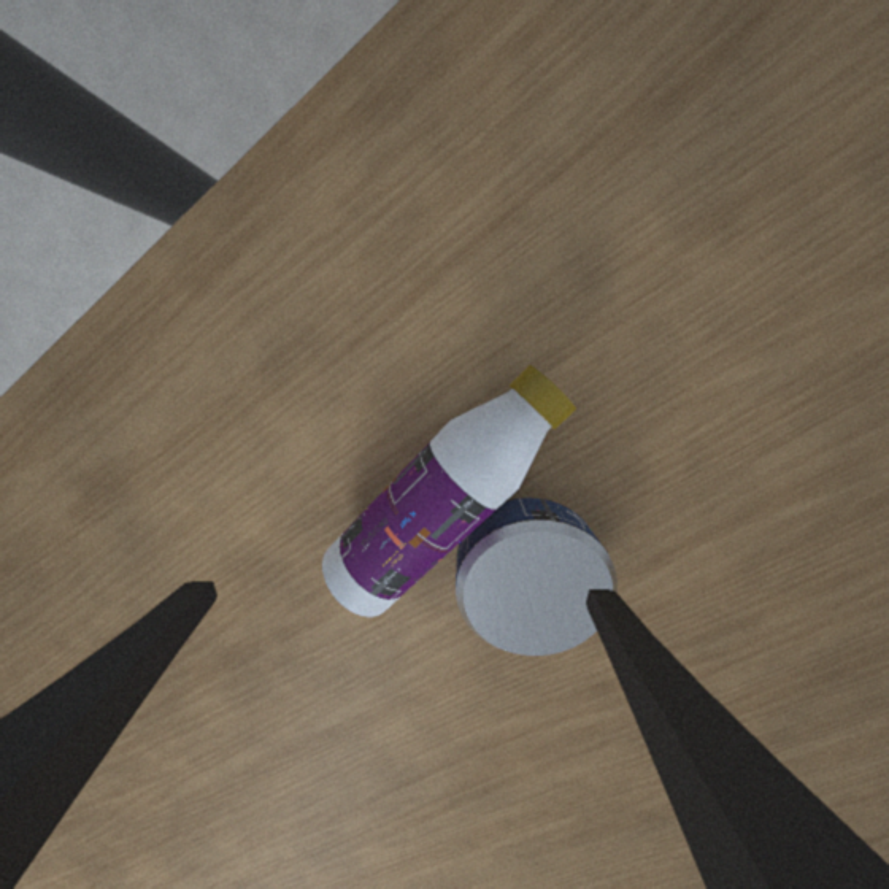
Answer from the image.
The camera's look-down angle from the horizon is 74°.
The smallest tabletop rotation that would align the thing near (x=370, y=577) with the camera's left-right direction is 47°.
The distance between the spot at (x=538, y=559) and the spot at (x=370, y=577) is 8 cm.
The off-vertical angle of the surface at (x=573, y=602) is 90°.
